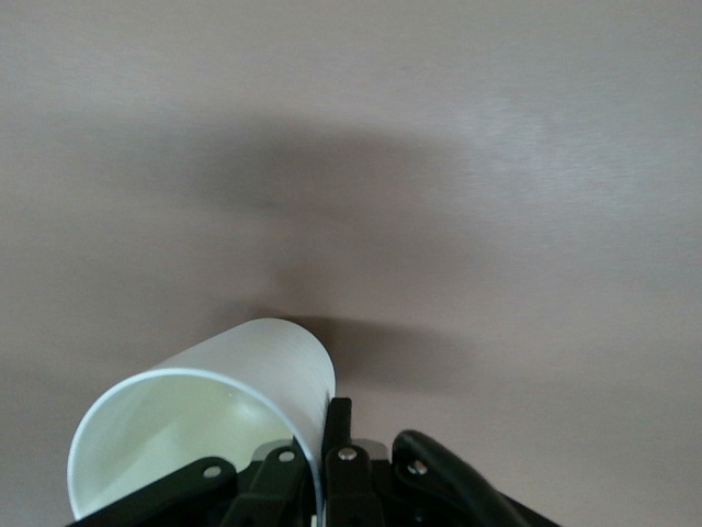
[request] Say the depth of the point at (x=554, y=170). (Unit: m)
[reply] 0.169 m
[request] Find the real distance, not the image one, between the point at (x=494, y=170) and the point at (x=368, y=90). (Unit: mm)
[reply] 61 mm
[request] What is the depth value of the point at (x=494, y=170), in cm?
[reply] 17.2 cm
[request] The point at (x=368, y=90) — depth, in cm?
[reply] 17.2 cm
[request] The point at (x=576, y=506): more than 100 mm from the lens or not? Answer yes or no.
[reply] yes
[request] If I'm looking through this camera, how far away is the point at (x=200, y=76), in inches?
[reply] 7.0 in
